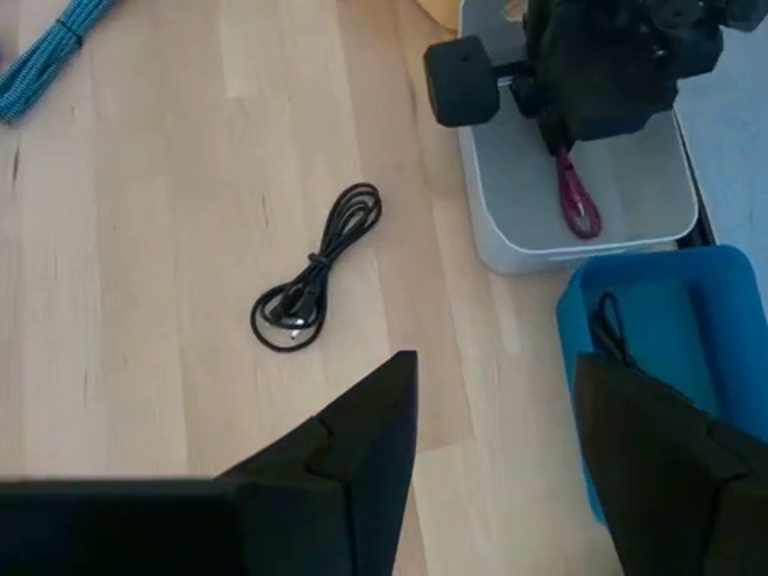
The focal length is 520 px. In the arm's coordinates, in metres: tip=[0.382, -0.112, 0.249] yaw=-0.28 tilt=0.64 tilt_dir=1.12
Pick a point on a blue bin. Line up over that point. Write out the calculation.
Blue bin: pixel (695, 346)
Going straight down, the gripper lands at: (418, 412)
Error right in the picture ≈ 0.210 m
Error up in the picture ≈ 0.050 m
Picture right, in the arm's axes = (cos(yaw), sin(yaw)) = (cos(-0.28), sin(-0.28)) = (0.961, -0.276)
Picture up, in the arm's axes = (-sin(yaw), cos(yaw)) = (0.276, 0.961)
Move = error right × picture right + error up × picture up = 0.210 × (0.961, -0.276) + 0.050 × (0.276, 0.961) = (0.216, -0.010) m
New position = tip + move = (0.382, -0.112) + (0.216, -0.010) = (0.598, -0.122) m
Distance to move = √(0.216² + (-0.010)²) = 0.216 m
Lined up before the move (within 0.02 m)? 0.216 ≥ 0.02, so no
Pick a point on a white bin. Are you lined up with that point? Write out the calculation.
White bin: pixel (645, 202)
Going straight down, the gripper lands at: (418, 412)
Error right in the picture ≈ 0.168 m
Error up in the picture ≈ 0.155 m
Picture right, in the arm's axes = (cos(yaw), sin(yaw)) = (cos(-0.28), sin(-0.28)) = (0.961, -0.276)
Picture up, in the arm's axes = (-sin(yaw), cos(yaw)) = (0.276, 0.961)
Move = error right × picture right + error up × picture up = 0.168 × (0.961, -0.276) + 0.155 × (0.276, 0.961) = (0.204, 0.103) m
New position = tip + move = (0.382, -0.112) + (0.204, 0.103) = (0.586, -0.009) m
Distance to move = √(0.204² + 0.103²) = 0.229 m
Lined up (within 0.02 m)? 0.229 ≥ 0.02, so no
